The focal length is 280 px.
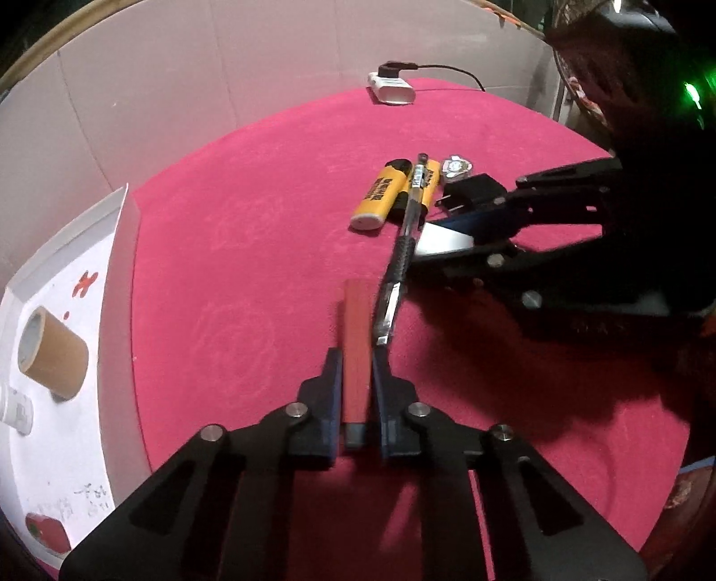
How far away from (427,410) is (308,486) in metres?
0.07

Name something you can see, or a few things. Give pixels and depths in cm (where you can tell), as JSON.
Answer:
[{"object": "flat red stick", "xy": [356, 339], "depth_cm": 11.5}, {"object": "black-and-clear pen", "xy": [405, 232]}, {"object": "brown tape roll", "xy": [51, 351]}]

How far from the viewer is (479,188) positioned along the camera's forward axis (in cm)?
16.9

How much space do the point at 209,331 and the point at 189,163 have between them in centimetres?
24.6

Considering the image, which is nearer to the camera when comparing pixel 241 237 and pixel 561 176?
pixel 561 176

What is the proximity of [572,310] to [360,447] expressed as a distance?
8.9 cm

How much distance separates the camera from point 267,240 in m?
0.18

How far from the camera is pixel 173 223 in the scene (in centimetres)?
19.9

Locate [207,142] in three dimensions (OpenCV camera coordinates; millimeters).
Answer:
(-195, -201, 289)

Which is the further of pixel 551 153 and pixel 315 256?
pixel 551 153

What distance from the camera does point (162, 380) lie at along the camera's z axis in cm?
12.2

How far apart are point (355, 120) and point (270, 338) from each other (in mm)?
281

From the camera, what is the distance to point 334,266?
0.529 feet

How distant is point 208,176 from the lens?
0.781 ft

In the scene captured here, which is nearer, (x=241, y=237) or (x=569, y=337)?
(x=569, y=337)

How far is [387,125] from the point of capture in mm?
277

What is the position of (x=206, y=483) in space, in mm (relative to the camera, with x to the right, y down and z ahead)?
(-34, 44, 46)

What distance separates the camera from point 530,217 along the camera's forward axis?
0.386 feet
